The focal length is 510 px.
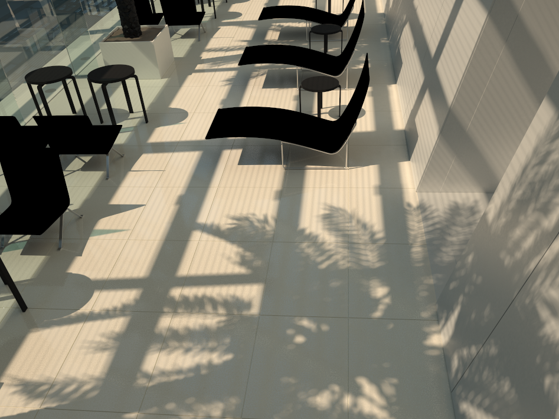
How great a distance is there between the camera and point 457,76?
572 cm

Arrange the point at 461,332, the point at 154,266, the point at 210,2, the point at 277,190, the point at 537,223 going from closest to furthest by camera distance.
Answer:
the point at 537,223, the point at 461,332, the point at 154,266, the point at 277,190, the point at 210,2

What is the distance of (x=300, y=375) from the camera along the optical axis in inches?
161

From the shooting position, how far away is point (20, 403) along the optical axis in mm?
3991

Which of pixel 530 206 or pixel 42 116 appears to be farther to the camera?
pixel 42 116

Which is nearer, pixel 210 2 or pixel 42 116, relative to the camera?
pixel 42 116

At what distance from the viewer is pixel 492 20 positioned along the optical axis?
17.2 feet

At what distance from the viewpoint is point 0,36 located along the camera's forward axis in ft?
26.9

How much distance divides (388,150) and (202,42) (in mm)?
6084

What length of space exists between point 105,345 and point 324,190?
3.23 meters

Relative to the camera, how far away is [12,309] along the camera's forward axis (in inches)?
195

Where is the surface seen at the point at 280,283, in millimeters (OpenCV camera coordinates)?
(11, 732, 5052)

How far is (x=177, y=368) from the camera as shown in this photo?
13.8 feet

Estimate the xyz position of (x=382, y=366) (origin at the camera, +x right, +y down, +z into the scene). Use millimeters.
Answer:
(858, 1290, 4109)

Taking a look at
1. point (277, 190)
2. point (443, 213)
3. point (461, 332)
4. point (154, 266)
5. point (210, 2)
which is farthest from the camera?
point (210, 2)

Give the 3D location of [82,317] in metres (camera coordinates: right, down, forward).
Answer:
(-1.87, 1.02, 4.80)

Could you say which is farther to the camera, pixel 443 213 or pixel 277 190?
pixel 277 190

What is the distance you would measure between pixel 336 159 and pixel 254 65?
4.03 metres

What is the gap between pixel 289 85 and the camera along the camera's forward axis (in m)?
9.41

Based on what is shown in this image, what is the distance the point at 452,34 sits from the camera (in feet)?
20.7

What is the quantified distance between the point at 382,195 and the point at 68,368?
156 inches

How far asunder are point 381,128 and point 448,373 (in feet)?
15.0

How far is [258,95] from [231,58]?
1.99 meters
